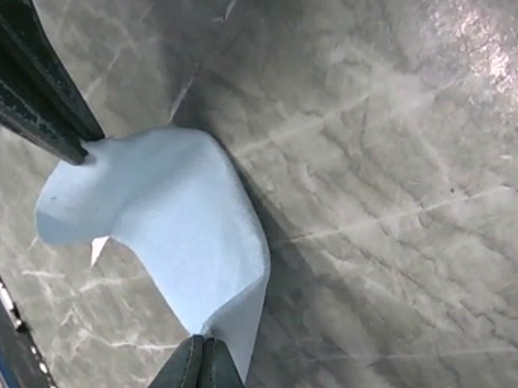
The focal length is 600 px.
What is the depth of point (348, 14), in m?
0.135
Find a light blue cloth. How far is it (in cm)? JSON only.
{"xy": [162, 190], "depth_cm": 18.3}
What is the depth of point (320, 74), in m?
0.145
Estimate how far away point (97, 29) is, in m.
0.207
